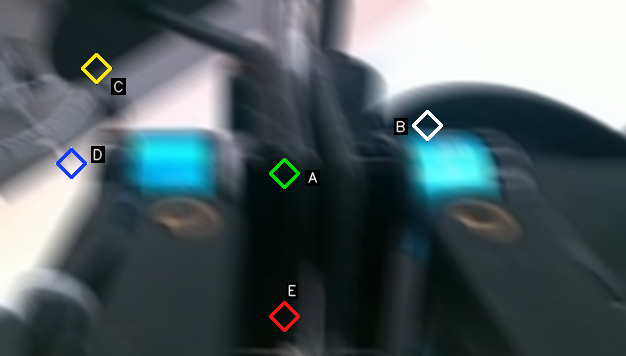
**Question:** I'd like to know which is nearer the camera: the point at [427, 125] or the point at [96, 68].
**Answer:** The point at [96, 68]

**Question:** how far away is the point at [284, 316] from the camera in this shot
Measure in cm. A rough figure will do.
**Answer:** 9cm

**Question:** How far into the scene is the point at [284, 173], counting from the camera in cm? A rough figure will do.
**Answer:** 8cm

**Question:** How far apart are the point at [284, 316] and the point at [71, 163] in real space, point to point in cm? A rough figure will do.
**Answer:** 33cm

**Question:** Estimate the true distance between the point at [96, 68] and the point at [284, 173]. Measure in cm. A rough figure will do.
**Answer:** 8cm

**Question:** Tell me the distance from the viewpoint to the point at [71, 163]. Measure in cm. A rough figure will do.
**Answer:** 39cm

